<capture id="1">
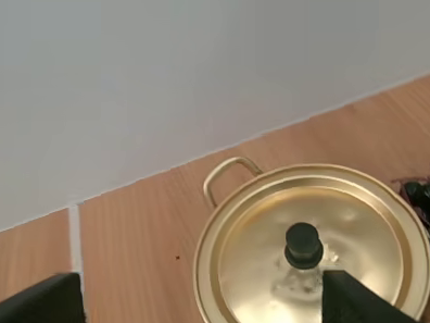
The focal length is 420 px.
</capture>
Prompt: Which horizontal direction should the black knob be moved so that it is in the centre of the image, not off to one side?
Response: left

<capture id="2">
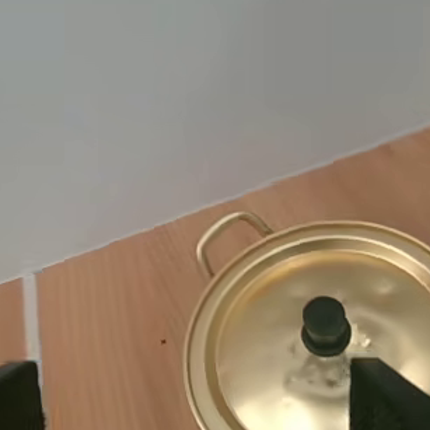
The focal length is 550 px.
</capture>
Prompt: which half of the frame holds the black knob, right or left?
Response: right

